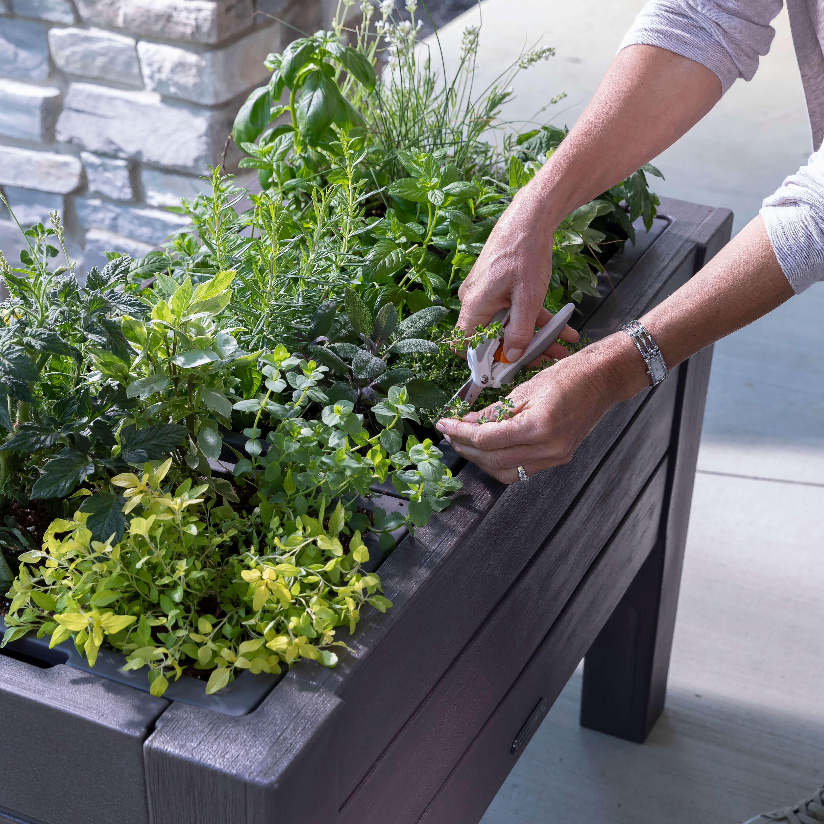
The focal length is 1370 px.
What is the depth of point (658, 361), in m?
1.231
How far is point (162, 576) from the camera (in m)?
1.022
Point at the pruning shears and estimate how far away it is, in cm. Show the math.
Pixel: (496, 361)
Edges: (450, 400), (573, 306)
Apparent size = sqrt((573 - 450)^2 + (400 - 306)^2) = 155 px
Actual size ≈ 14.1 cm
Depth = focal length * actual size / apparent size = 1370 * 14.1 / 155 = 124.6 cm
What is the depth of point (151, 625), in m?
0.990
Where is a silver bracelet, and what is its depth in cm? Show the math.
Pixel: (648, 351)
Edges: (631, 321), (662, 379)
Apparent size = sqrt((662 - 631)^2 + (379 - 321)^2) = 66 px
Actual size ≈ 5.9 cm
Depth = focal length * actual size / apparent size = 1370 * 5.9 / 66 = 122.5 cm
